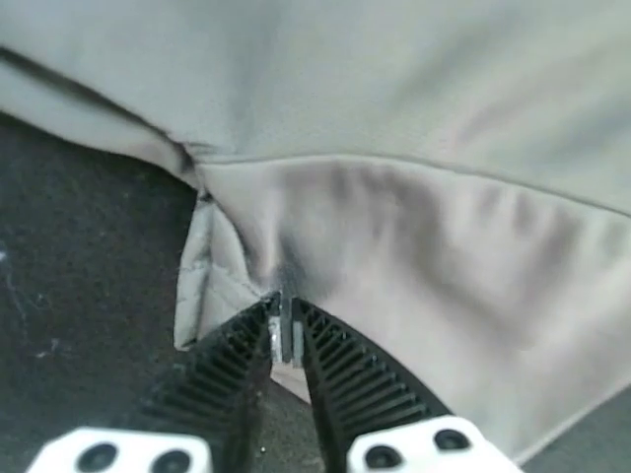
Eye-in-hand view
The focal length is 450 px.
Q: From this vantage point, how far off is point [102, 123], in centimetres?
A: 14.0 cm
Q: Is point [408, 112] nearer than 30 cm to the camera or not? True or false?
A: true
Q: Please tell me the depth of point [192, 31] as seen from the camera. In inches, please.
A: 5.6 in
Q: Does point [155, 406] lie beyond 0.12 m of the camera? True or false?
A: false
